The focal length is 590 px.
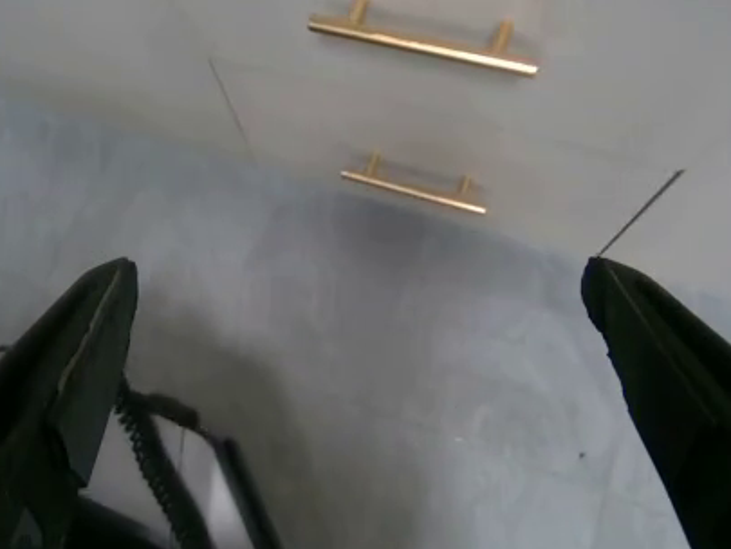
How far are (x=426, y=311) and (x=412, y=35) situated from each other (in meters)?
0.440

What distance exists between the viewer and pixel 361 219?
802 millimetres

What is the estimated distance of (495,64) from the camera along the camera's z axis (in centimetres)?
36.1

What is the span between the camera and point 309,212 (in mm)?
811

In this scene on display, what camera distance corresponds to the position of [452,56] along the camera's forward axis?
1.187ft

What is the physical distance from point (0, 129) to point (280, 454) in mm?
676

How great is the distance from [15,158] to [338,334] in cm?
57.9

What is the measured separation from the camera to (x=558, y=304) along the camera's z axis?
2.491 feet

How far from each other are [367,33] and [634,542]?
24.68 inches

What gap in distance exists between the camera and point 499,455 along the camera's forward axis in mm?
712

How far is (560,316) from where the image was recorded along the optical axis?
2.477 feet

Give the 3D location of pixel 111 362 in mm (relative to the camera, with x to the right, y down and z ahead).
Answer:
(-51, 17, 113)

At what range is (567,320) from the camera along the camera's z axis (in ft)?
2.474

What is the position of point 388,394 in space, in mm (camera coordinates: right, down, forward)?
(27, 150, 732)

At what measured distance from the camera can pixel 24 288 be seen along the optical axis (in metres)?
0.804

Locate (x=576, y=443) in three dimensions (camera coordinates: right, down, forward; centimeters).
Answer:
(24.8, 20.1, 71.7)

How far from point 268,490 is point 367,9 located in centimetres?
55.8

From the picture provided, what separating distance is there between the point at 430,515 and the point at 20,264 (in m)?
0.659
